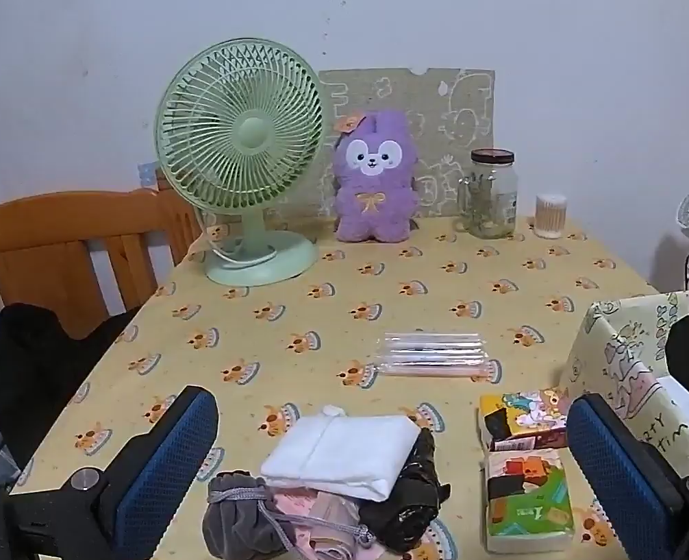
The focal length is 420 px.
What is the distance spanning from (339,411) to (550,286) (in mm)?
360

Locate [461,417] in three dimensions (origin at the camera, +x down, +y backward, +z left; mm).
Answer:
(116, -330, -96)

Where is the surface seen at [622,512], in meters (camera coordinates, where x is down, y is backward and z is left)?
(0.053, -0.068, -0.060)

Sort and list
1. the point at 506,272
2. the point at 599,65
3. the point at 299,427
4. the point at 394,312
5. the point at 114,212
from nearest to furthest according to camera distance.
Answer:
the point at 299,427
the point at 394,312
the point at 506,272
the point at 599,65
the point at 114,212

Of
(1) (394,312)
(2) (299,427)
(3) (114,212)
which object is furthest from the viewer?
(3) (114,212)

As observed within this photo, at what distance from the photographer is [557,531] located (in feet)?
0.640

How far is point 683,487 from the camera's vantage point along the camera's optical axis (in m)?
0.056

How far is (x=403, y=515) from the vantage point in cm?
20.7

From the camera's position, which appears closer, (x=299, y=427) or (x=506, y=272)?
(x=299, y=427)

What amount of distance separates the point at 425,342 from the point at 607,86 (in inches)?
26.42

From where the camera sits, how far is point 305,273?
1.986ft

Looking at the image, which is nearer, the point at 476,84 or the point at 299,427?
the point at 299,427

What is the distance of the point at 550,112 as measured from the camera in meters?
0.686

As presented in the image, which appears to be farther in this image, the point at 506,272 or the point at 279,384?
the point at 506,272

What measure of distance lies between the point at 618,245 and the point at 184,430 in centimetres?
96.0

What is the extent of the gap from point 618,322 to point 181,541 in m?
0.364

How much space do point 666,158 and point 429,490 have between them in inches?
35.26

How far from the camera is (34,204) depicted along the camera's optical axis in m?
0.762

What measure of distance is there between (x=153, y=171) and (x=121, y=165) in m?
0.081

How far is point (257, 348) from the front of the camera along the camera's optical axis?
447 mm

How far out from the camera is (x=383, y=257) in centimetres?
63.3

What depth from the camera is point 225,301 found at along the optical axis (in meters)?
0.547

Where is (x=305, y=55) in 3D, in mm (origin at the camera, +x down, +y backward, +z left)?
(-392, -669, 76)
